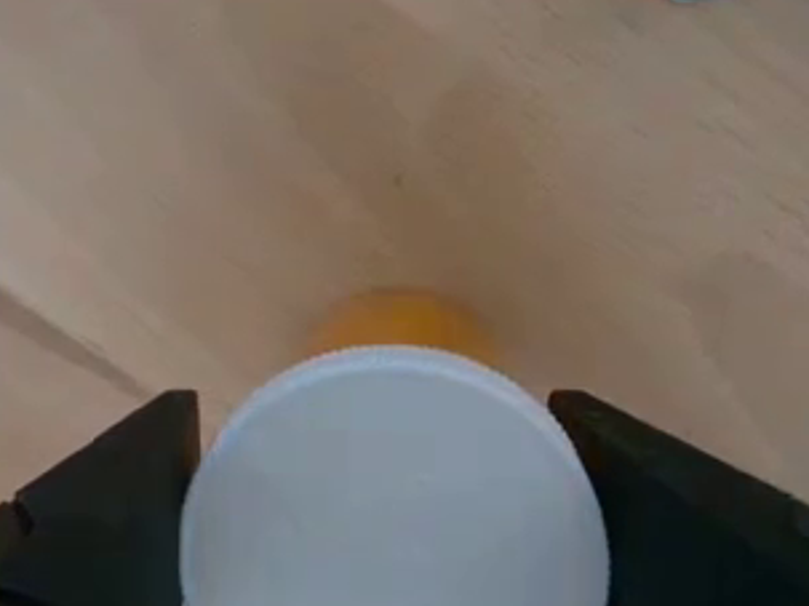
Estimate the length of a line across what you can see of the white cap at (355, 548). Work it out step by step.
Actual size ~ 4.3 cm
Edge pixels: (182, 548), (607, 548)
Size in pixels = 607 - 182 = 425 px
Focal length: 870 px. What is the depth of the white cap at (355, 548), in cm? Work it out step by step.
Distance from the camera = focal length * actual size / size in pixels = 870 * 4.3 / 425 = 8.8 cm
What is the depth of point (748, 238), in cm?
14.5
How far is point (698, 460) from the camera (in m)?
0.084
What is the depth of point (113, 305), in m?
0.157
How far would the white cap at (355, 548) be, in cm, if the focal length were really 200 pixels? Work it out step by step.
Distance from the camera = focal length * actual size / size in pixels = 200 * 4.3 / 425 = 2.0 cm
